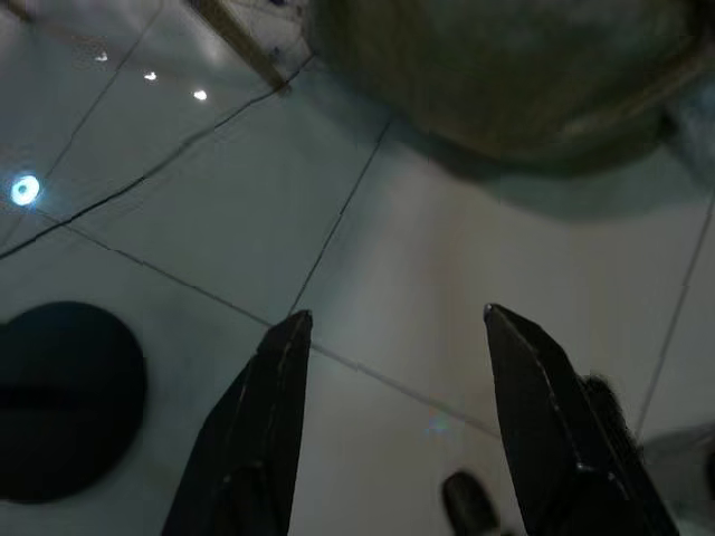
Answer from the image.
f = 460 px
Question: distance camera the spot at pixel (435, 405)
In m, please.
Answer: 0.69 m

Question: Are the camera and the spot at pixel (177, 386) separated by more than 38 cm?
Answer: Yes

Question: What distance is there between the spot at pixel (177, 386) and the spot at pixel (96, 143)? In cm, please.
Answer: 49 cm

